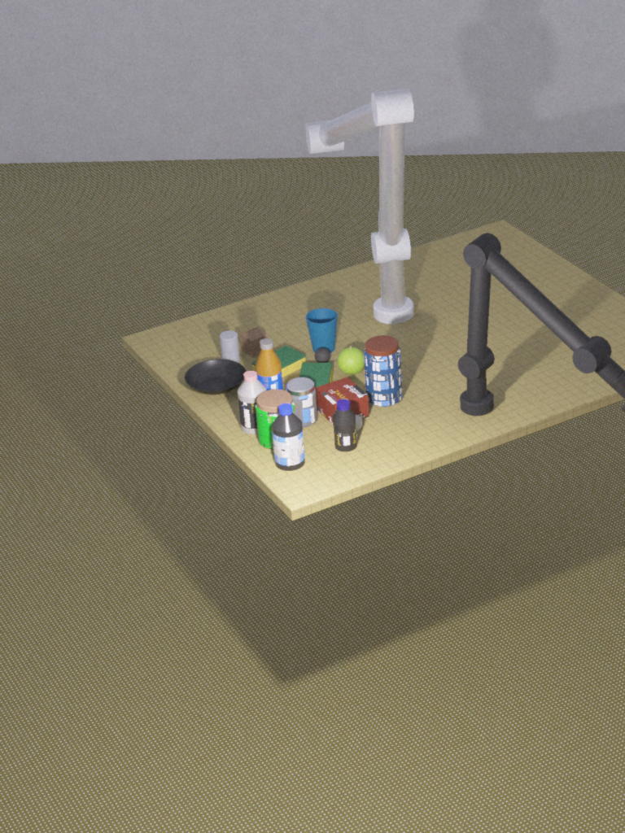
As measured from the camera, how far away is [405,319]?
460.4cm

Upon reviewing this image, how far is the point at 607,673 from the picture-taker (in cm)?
472.1

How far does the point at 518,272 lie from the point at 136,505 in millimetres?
1940

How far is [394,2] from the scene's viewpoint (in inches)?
285.93

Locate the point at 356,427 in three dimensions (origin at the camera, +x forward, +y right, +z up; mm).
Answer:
(4104, 99, -25)

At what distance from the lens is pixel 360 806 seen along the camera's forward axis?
4.365m

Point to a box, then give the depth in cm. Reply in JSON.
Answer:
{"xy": [341, 392], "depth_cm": 421.7}

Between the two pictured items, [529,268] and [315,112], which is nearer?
[529,268]

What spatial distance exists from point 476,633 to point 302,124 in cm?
327.8

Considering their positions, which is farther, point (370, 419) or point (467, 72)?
point (467, 72)

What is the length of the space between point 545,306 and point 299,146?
3.866 meters

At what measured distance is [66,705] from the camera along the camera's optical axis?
15.578 ft

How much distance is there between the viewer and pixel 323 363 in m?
4.383

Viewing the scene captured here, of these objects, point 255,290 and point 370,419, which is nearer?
point 370,419

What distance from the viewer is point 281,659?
4.854 m

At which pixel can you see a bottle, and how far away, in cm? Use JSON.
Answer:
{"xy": [288, 439], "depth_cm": 401.8}

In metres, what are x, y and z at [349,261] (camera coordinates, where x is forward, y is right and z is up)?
(6.815, 0.140, 0.586)

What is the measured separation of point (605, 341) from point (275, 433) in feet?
2.479

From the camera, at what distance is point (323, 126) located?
178.22 inches
